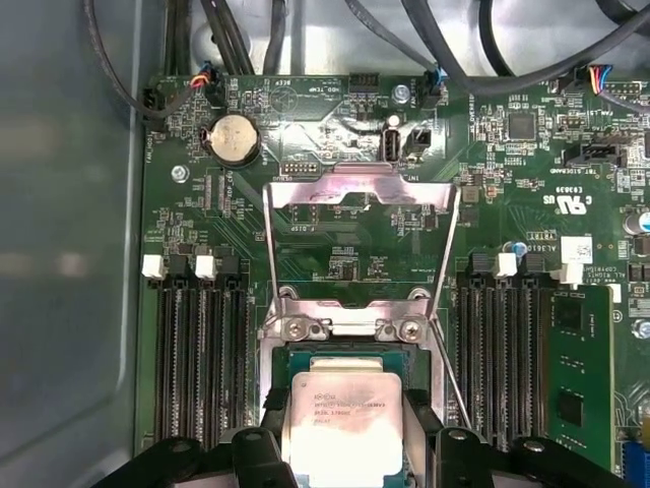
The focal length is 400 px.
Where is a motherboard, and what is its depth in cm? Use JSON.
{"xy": [518, 231], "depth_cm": 16.9}
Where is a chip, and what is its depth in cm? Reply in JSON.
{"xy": [520, 122], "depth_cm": 17.1}
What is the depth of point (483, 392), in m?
0.16
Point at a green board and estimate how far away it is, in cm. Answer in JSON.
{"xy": [355, 251], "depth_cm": 17.0}
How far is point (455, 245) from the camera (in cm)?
16.9
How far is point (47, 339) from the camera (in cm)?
11.9
